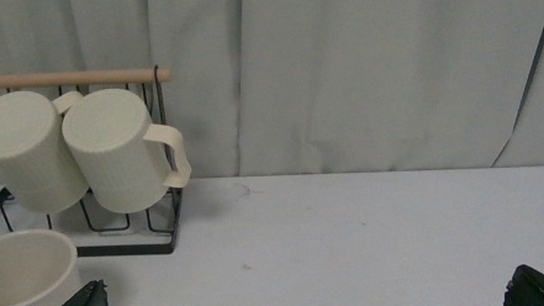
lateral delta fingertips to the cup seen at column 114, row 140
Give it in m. Left: 0.121 m
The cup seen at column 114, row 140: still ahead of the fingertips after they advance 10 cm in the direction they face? Yes
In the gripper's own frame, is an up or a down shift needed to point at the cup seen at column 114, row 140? Down
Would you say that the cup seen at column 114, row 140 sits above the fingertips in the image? Yes
